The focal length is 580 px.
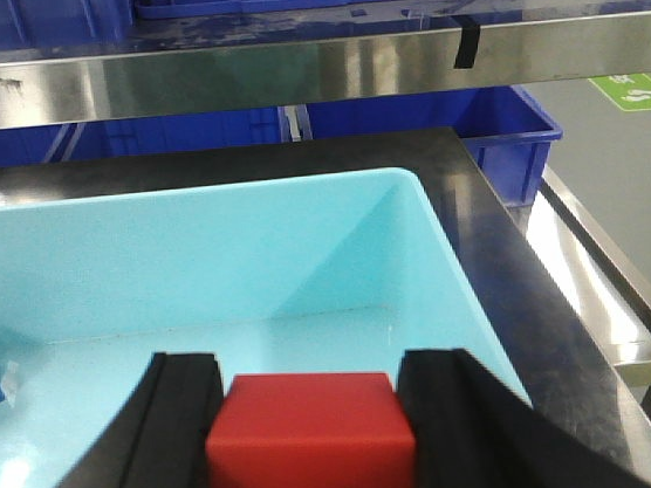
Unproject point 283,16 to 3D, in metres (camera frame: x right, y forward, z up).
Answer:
(-0.045, 0.632, 0.250)

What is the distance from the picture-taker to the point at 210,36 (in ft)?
1.820

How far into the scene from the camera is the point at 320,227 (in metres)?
0.350

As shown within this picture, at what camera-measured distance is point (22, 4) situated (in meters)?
0.528

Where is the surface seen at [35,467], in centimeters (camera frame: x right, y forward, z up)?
(-15.1, 30.1, -11.7)

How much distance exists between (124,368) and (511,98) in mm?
1103

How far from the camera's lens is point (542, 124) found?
3.763 ft

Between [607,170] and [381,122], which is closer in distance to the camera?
[381,122]

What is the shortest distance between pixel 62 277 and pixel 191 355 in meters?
0.268

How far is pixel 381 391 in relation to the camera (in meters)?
0.111

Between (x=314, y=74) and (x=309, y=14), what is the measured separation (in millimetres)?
136

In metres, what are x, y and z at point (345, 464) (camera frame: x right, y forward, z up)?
(0.003, 0.093, -0.035)

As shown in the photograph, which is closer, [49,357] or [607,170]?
[49,357]

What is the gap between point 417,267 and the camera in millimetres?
324

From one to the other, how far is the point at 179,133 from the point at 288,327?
1021 millimetres

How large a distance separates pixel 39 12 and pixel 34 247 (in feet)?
1.040

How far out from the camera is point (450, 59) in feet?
1.787

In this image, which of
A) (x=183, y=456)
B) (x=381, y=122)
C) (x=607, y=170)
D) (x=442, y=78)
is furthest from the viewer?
(x=607, y=170)

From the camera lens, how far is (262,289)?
0.369 metres

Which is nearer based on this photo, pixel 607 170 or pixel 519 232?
pixel 519 232

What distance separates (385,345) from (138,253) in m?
0.160

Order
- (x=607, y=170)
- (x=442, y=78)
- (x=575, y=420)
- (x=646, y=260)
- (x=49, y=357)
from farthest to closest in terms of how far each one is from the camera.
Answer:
1. (x=607, y=170)
2. (x=646, y=260)
3. (x=442, y=78)
4. (x=49, y=357)
5. (x=575, y=420)

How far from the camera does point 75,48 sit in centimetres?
53.4
